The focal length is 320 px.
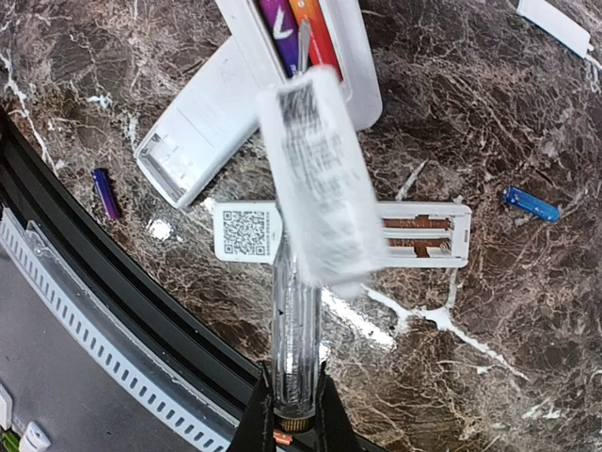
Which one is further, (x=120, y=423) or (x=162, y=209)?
(x=120, y=423)

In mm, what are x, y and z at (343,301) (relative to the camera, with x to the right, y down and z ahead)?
(33, 48, 200)

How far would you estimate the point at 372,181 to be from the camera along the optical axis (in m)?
0.18

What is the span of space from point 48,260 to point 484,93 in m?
0.38

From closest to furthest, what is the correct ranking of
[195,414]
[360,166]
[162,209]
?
[360,166] < [162,209] < [195,414]

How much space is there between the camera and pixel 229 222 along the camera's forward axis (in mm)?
184

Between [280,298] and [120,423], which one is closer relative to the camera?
[280,298]

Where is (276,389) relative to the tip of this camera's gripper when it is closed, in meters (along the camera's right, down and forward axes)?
(-0.005, -0.006, -0.011)

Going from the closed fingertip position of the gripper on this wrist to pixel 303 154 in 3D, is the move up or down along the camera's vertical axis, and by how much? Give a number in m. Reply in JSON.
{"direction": "up", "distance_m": 0.070}

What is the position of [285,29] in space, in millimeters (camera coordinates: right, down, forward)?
(-2, -70, 100)

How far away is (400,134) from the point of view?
0.18 meters

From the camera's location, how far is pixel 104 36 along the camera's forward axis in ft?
0.68

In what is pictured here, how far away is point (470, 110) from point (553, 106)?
0.212ft

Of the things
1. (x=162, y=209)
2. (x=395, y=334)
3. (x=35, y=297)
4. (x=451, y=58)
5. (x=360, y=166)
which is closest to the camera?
(x=360, y=166)

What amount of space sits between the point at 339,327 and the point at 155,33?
25.0 cm

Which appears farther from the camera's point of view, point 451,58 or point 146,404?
point 146,404

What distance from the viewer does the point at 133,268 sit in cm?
23.0

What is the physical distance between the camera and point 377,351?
20.0 centimetres

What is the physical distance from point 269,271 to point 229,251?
1.29 inches

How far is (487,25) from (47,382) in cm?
55.3

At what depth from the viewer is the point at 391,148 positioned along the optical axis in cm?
18.0

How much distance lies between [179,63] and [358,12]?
14.9 cm

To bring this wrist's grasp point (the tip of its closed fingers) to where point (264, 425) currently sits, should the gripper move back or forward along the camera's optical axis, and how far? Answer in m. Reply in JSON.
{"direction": "back", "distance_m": 0.028}

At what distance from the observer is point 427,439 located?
20.2 cm

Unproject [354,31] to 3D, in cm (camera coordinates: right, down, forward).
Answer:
(2.3, -7.2, 10.2)

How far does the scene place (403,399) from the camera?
20.2 cm

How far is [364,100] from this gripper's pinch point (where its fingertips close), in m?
0.11
